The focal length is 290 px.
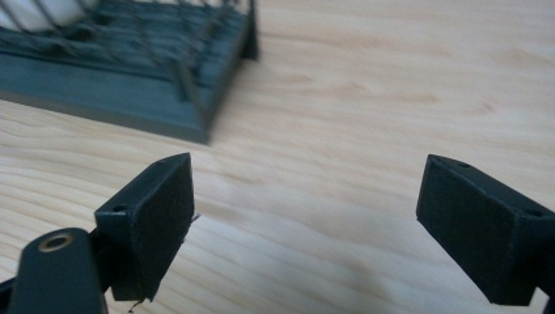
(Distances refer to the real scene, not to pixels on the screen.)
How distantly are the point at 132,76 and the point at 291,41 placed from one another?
129mm

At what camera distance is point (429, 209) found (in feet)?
0.28

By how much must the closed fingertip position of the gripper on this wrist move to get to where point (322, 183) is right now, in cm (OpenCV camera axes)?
(1.5, 0.8, 3.8)

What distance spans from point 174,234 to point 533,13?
0.34 metres

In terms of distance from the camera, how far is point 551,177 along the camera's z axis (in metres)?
0.14

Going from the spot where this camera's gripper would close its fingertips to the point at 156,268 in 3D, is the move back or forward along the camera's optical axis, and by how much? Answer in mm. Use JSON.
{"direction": "back", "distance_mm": 42}

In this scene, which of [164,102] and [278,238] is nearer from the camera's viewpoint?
[278,238]

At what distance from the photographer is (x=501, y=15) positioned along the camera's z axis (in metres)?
0.25

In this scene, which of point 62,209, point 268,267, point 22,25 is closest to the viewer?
point 268,267

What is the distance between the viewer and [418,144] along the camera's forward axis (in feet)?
0.54

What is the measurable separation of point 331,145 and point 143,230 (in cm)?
12.1

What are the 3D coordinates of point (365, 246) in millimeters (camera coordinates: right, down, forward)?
(40, 41, 128)

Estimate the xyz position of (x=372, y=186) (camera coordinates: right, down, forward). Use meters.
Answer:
(0.050, 0.015, 0.148)

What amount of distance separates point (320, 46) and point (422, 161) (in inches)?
5.13

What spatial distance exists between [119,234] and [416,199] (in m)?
0.13

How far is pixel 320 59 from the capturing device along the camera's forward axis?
0.22 m

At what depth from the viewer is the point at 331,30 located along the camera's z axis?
24.9 centimetres

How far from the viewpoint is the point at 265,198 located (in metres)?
0.15

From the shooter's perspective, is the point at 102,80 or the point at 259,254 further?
the point at 102,80

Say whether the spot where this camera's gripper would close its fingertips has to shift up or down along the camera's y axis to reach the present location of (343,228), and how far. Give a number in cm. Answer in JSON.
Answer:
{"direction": "down", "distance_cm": 2.7}

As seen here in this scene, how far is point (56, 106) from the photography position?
7.59 inches

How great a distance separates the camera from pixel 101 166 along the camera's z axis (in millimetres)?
165

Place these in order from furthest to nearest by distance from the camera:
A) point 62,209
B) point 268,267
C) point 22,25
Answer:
point 22,25
point 62,209
point 268,267

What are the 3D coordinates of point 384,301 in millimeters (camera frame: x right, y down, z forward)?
(43, 58, 114)

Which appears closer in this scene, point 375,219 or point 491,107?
point 375,219

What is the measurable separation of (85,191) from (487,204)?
0.583ft

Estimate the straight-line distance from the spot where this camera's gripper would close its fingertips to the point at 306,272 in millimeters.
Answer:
45
